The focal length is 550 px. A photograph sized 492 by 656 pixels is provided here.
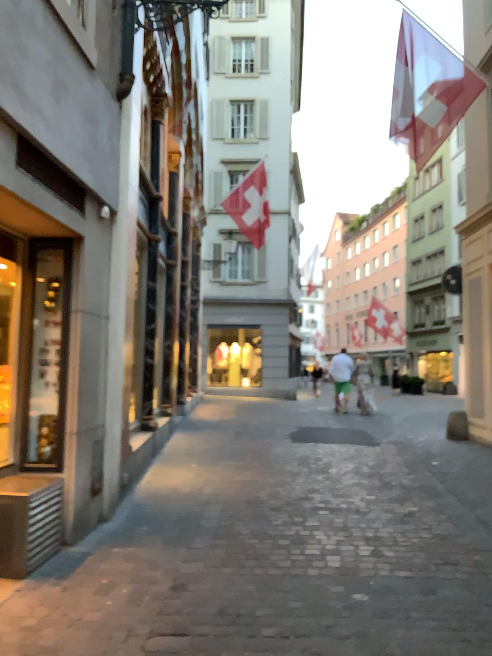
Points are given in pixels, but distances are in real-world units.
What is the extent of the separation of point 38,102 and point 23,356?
69.5 inches

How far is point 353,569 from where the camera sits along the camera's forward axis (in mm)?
3453

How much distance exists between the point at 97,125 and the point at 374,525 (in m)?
3.77

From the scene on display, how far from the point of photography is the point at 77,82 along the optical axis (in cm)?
377

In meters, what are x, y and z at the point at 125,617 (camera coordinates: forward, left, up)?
(2.82, 0.61, -1.51)

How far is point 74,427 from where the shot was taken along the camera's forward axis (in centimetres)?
406

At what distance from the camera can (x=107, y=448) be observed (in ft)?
14.8

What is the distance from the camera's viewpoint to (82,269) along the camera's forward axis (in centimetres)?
422

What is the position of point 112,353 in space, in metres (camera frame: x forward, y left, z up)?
(4.47, 1.07, -0.26)

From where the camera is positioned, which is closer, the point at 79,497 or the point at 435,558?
the point at 435,558

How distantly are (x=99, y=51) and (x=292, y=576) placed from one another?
12.9 ft

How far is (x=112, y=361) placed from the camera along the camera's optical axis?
448 cm

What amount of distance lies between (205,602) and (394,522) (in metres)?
1.97

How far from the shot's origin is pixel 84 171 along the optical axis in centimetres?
397

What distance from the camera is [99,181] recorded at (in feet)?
14.2

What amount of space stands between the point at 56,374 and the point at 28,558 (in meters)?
1.29

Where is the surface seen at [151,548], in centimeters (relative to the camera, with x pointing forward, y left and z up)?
(381, 65, -157)

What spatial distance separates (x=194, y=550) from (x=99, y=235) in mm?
2431

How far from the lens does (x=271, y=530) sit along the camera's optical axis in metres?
4.21
